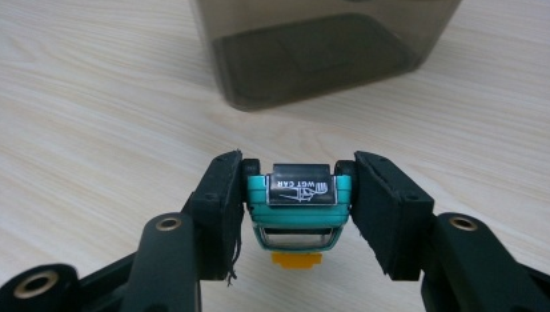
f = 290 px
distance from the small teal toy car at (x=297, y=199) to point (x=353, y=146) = 14.5cm
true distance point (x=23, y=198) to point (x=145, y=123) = 9.2cm
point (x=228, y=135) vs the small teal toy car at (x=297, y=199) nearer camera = the small teal toy car at (x=297, y=199)
